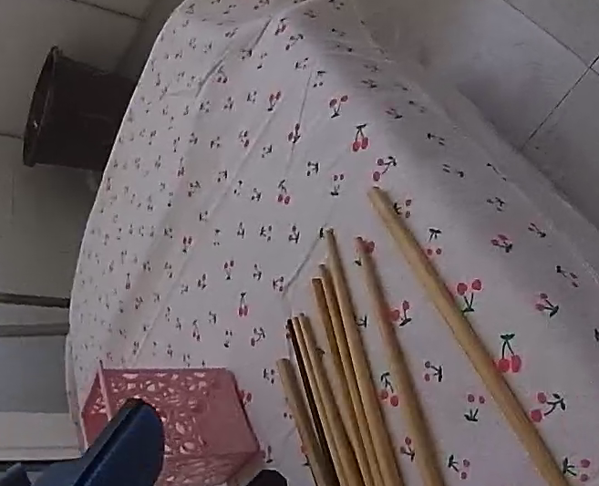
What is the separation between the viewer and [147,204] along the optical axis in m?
0.550

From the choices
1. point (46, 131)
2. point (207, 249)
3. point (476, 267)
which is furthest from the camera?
point (46, 131)

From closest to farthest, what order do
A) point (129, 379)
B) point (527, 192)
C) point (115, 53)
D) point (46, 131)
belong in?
1. point (527, 192)
2. point (129, 379)
3. point (46, 131)
4. point (115, 53)

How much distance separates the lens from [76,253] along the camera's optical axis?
1.167 m

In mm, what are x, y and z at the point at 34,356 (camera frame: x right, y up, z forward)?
(-486, -198, 924)

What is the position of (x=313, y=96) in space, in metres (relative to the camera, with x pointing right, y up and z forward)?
(0.007, 0.096, 0.362)

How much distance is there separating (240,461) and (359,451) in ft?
0.395

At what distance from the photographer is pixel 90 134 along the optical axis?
3.625 feet

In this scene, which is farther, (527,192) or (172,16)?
(172,16)

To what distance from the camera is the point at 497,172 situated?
0.975ft

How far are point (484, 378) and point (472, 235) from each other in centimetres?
6.7

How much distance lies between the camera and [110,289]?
615 mm

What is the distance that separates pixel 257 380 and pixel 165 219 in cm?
19.7

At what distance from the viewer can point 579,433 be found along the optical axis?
0.194 meters

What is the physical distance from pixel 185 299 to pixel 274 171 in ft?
0.504

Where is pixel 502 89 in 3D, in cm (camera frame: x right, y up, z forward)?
(20.9, 16.2, 54.6)

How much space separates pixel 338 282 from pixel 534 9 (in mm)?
404

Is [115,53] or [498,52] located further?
[115,53]

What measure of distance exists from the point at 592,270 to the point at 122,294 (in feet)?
1.552

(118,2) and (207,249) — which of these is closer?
(207,249)

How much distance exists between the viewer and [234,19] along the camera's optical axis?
503mm

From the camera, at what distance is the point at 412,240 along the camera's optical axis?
27.5 centimetres

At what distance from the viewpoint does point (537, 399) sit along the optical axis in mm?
212
